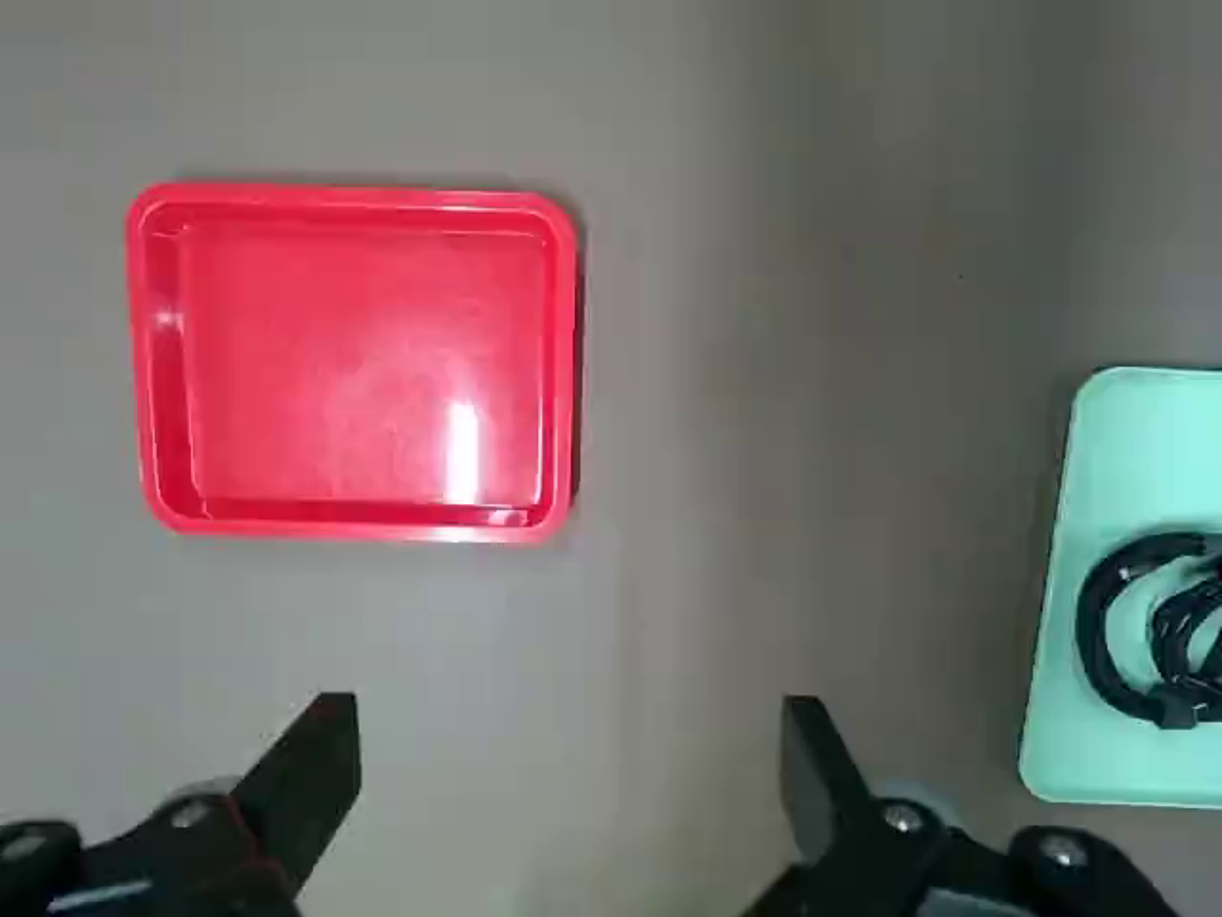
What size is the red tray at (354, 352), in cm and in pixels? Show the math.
Actual size ≈ 33.7 cm
Edges: (135, 357), (574, 367)
Apparent size = √((574 - 135)² + (367 - 357)²) = 439 px
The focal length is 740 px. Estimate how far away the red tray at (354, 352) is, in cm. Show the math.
Distance from the camera = focal length × actual size / apparent size = 740 × 33.7 / 439 = 56.8 cm
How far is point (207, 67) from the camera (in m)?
0.554
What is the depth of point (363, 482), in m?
0.605
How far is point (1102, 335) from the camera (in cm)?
59.3
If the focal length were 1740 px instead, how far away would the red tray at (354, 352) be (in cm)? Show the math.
Distance from the camera = focal length × actual size / apparent size = 1740 × 33.7 / 439 = 133.6 cm
